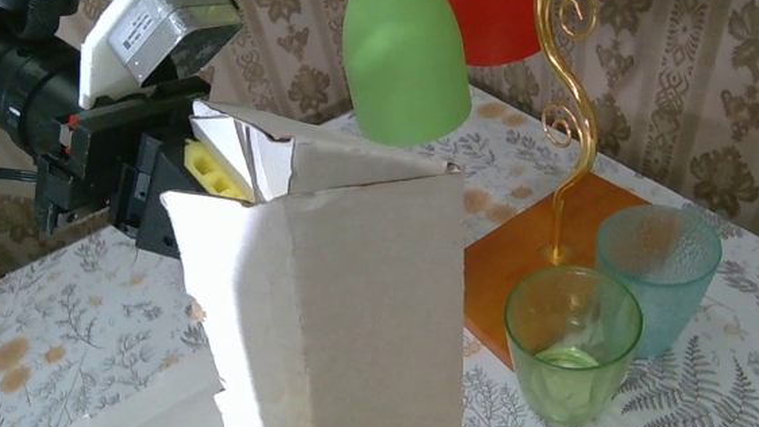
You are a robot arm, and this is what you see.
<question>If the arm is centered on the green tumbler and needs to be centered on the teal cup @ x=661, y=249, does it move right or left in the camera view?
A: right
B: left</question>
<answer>A: right</answer>
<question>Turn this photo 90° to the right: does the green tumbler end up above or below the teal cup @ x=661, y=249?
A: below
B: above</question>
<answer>B: above</answer>
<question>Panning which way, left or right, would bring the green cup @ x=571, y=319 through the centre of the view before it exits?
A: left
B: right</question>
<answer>B: right</answer>
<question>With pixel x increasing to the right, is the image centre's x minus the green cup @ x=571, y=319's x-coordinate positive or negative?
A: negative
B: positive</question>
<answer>A: negative</answer>
